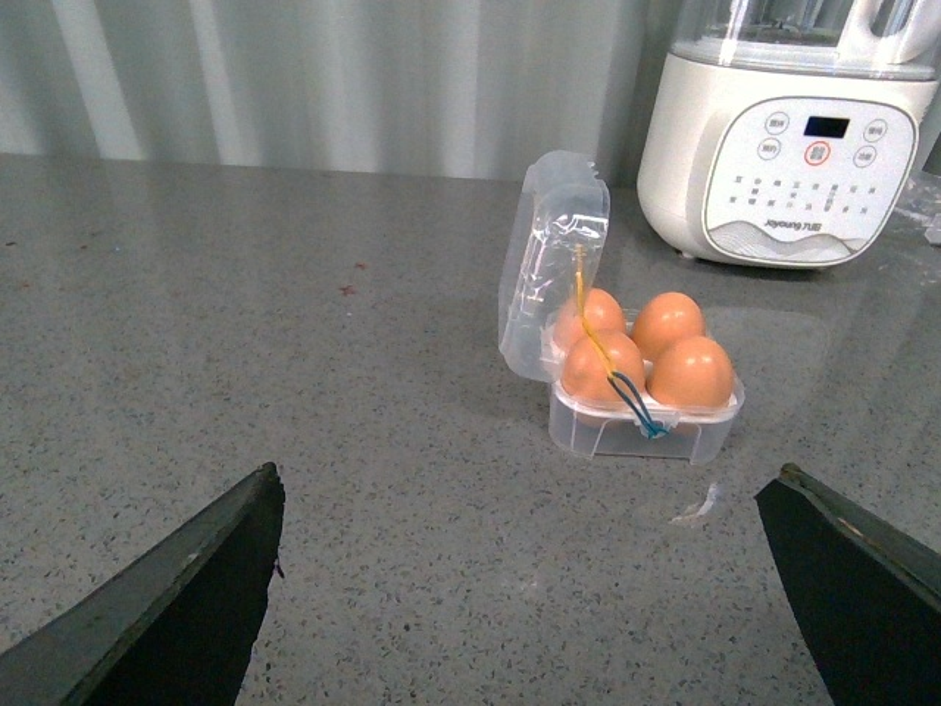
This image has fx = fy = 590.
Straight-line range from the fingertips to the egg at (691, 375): 0.214m.
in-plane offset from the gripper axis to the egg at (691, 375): 0.101m right, 0.082m down.
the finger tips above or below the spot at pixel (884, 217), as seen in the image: Below.
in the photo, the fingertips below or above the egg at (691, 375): Below.
